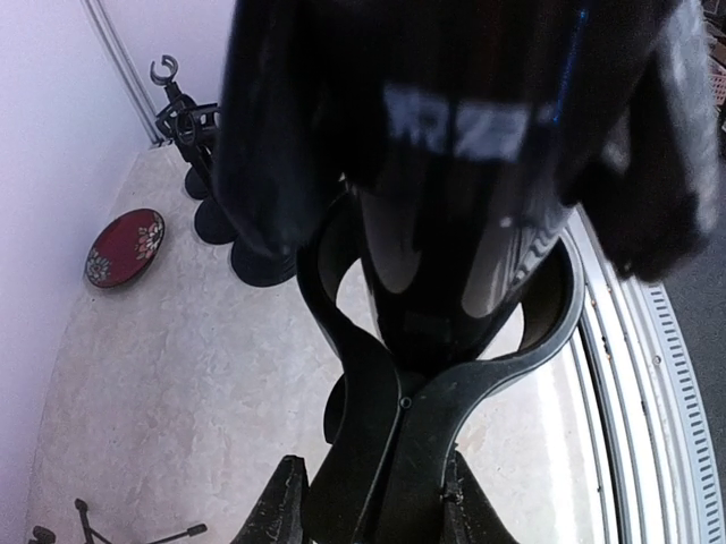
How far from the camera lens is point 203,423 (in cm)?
41.1

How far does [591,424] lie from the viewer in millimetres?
353

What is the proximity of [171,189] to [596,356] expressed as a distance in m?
0.705

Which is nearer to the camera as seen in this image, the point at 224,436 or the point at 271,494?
the point at 271,494

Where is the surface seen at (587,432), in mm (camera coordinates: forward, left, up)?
(349, -231, -166)

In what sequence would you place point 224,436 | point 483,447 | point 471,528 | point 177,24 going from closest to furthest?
point 471,528 → point 483,447 → point 224,436 → point 177,24

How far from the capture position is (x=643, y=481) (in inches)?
11.98

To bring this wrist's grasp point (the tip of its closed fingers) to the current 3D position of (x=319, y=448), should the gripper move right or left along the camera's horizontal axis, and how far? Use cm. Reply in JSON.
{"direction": "left", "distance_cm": 4.7}

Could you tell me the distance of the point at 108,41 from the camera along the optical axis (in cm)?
58.8

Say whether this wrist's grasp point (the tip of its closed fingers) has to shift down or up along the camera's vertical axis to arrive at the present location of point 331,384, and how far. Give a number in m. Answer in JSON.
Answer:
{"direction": "down", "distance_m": 0.071}

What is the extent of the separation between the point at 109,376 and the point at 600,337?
62.6cm

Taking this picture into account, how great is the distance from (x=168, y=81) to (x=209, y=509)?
551 mm

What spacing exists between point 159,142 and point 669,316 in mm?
994

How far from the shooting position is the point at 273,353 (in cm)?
45.3

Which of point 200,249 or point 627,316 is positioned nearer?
point 627,316

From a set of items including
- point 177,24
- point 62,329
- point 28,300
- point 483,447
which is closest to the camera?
point 483,447

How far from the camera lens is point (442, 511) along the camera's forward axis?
0.072 m

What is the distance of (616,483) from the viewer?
312 mm

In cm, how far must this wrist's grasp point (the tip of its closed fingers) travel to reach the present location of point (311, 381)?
34.5

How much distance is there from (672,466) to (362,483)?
1.416 ft

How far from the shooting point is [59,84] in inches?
19.23

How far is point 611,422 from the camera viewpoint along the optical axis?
0.349 meters

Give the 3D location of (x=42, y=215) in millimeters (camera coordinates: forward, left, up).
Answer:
(478, 498, 88)

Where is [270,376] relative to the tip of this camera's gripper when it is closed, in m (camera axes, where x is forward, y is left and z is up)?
(0.342, 0.107, -0.067)

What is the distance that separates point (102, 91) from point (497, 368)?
835 mm

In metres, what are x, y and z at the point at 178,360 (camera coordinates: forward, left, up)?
(0.462, 0.234, -0.111)

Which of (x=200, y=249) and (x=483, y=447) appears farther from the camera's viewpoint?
(x=200, y=249)
